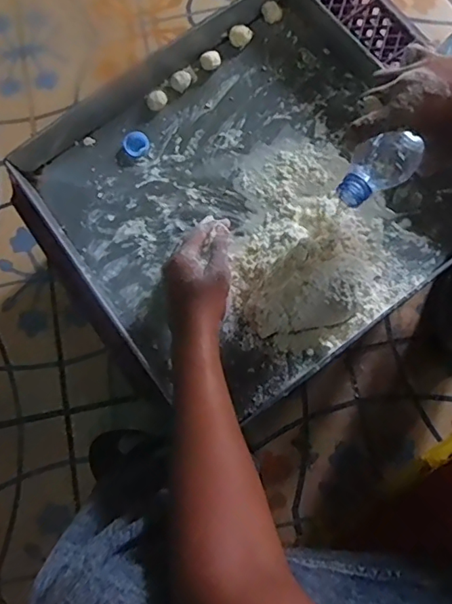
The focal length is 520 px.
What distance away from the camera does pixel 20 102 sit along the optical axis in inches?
41.95

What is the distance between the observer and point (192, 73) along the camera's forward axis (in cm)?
71.7

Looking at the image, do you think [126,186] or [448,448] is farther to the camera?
[448,448]

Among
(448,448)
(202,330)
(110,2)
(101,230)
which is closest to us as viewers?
(202,330)

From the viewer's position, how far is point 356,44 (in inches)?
25.61

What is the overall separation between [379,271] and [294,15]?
38.8 centimetres

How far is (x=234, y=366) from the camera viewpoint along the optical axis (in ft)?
2.02

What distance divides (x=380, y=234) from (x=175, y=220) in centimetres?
26.5

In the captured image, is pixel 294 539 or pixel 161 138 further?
pixel 294 539

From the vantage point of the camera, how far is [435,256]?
63.0 cm

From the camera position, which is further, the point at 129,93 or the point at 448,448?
the point at 448,448

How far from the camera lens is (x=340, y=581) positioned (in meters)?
0.43

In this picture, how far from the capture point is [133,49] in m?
1.00

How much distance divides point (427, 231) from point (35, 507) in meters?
0.74

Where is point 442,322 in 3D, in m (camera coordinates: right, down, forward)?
(0.351, 0.033, 0.824)

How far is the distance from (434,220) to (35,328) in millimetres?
713

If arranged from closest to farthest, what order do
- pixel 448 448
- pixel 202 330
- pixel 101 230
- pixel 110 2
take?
pixel 202 330, pixel 101 230, pixel 448 448, pixel 110 2

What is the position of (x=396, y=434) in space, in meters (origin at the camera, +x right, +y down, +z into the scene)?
(0.292, 0.225, 0.881)

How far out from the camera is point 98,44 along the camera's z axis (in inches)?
41.11

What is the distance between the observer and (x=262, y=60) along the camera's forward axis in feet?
2.34

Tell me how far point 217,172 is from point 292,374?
0.935 ft

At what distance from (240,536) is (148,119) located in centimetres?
54.9

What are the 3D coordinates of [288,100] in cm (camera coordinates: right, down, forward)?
(8.6, -27.9, 69.6)
